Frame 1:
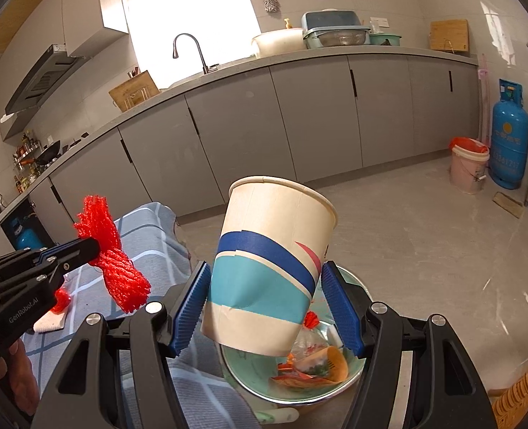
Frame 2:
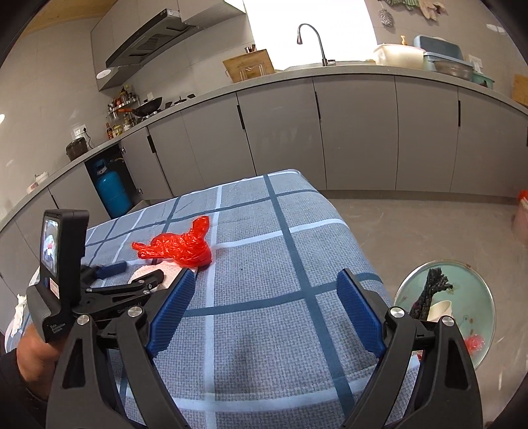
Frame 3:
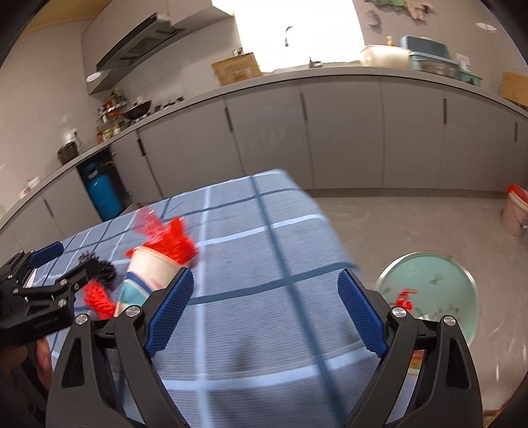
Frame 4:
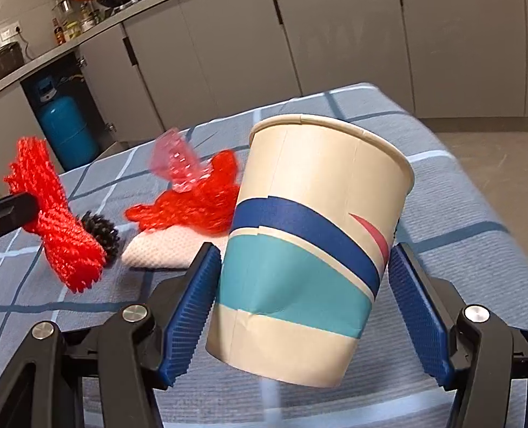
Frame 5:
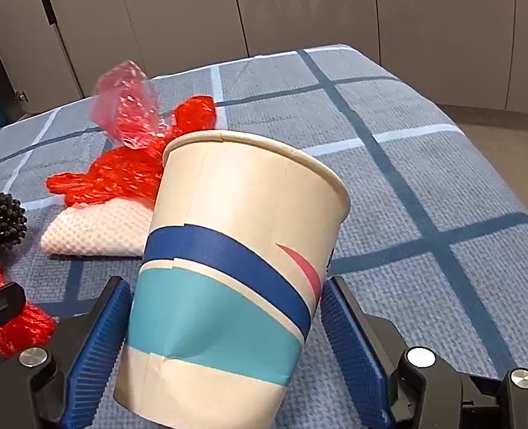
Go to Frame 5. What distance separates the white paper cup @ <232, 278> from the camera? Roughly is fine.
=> 0.10 m.
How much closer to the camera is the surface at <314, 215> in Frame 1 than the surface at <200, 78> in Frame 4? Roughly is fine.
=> 1.25 m.
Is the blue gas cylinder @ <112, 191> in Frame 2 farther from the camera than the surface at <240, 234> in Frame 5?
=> Yep.
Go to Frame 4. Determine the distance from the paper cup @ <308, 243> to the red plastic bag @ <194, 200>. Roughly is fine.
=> 0.19 m.
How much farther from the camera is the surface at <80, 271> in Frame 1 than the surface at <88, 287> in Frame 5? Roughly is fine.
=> 0.11 m.
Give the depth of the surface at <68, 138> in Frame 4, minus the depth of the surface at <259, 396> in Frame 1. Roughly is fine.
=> 1.48 m.
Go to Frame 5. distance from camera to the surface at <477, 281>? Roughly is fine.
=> 0.17 m.
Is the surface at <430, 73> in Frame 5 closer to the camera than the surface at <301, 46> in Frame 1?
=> Nope.
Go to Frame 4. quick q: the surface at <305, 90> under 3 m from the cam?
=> Yep.
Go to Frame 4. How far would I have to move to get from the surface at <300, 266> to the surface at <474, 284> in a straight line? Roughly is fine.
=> 0.14 m.
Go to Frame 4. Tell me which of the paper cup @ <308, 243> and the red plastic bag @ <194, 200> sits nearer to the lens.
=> The paper cup.
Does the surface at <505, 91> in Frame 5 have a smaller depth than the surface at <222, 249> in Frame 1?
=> Nope.
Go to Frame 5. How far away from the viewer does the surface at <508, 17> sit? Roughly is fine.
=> 0.80 m.
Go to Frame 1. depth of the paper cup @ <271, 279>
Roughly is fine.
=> 0.10 m.
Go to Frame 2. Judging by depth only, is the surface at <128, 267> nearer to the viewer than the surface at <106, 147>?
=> Yep.
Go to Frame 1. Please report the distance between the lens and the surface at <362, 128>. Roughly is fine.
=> 1.04 m.
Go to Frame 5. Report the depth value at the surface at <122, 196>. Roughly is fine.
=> 0.23 m.
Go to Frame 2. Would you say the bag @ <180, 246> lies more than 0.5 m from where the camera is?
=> Nope.
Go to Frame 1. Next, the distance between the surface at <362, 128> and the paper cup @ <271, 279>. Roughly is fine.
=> 1.19 m.
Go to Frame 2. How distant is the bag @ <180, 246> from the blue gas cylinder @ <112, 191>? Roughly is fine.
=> 1.83 m.
